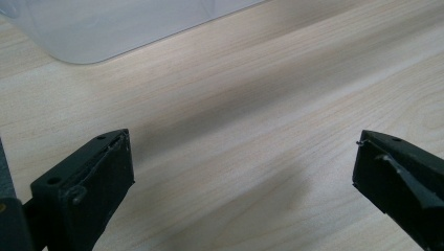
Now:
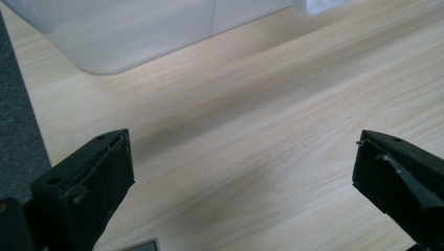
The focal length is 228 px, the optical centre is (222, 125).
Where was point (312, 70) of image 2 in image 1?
[333, 61]
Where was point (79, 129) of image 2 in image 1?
[48, 130]
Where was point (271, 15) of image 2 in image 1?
out of view
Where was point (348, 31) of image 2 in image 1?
[374, 16]
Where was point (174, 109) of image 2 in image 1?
[166, 106]
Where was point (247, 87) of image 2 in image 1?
[255, 80]
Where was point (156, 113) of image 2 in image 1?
[144, 111]
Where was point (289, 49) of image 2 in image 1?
[305, 36]
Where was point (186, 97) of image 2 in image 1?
[181, 92]
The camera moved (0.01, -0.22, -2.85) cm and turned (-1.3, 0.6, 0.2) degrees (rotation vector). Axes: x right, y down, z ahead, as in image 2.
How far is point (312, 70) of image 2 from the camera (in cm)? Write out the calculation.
In image 1: (333, 61)
Lens distortion: small
Corrected for the turn = (333, 61) rotated by (1.3, -0.6, -0.2) degrees = (331, 55)
Shift in x = 331 - 312 = 19 px
Pixels from centre = 331 - 222 = 109 px
Depth = (focal length × move right - pixels from centre × move ahead) / shift = (228 × 0.01 - 109 × (-2.85)) / 19 = (2.28 - (-310.65)) / 19 = 312.93 / 19 = 16.5 cm
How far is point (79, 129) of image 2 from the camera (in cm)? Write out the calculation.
In image 1: (48, 130)
Lens distortion: small
Corrected for the turn = (48, 130) rotated by (1.3, -0.6, -0.2) degrees = (44, 125)
Shift in x = 44 - 79 = -35 px
Pixels from centre = 44 - 222 = -178 px
Depth = (focal length × move right - pixels from centre × move ahead) / shift = (228 × 0.01 - (-178) × (-2.85)) / (-35) = (2.28 - 507.3) / (-35) = -505.02 / (-35) = 14.4 cm
